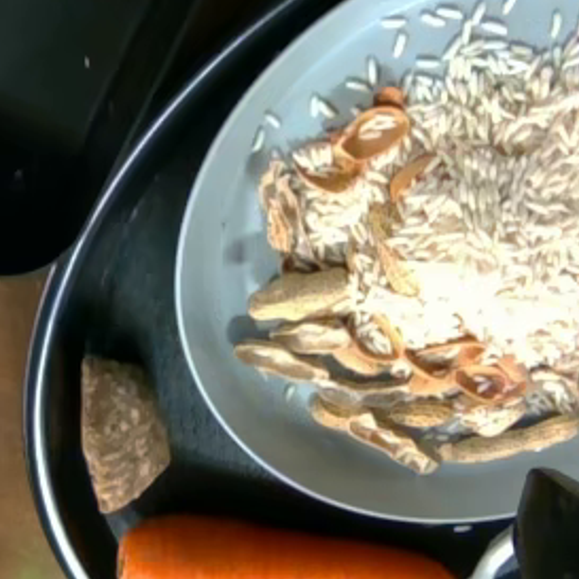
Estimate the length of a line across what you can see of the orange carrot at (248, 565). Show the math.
True size ≈ 12.6 cm
Edge pixels: (117, 565), (442, 565)
Size in the image = 442 - 117 = 325 px
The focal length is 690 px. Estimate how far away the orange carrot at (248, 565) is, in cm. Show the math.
Distance = focal length · true size / size in the image = 690 · 12.6 / 325 = 26.8 cm
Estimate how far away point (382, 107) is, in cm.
19.0
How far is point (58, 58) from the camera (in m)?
0.19
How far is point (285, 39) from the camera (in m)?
0.18
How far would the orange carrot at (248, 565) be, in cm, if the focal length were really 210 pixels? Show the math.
Distance = focal length · true size / size in the image = 210 · 12.6 / 325 = 8.1 cm
